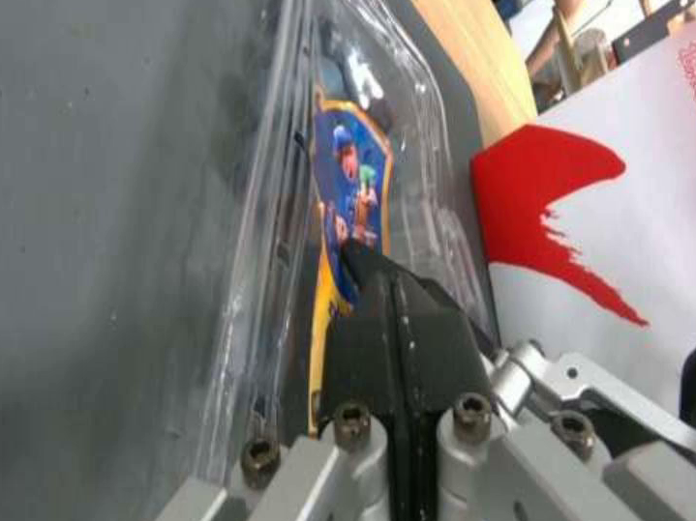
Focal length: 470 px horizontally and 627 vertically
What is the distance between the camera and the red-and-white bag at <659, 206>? around 25.8 centimetres
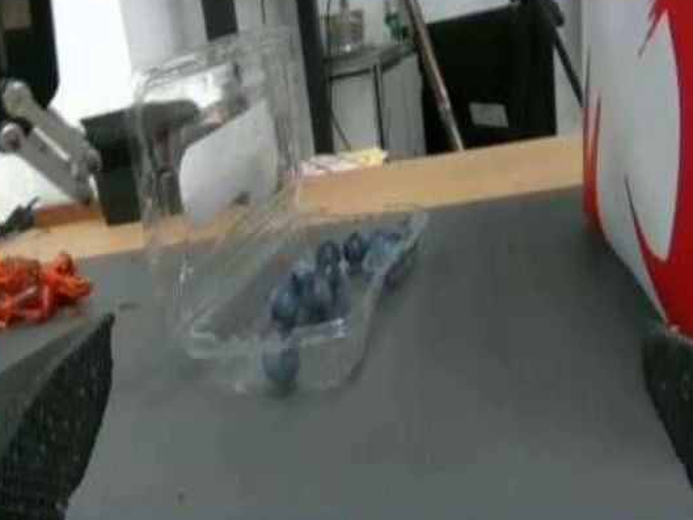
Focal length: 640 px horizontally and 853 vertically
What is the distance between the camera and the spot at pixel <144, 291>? around 53.3 centimetres
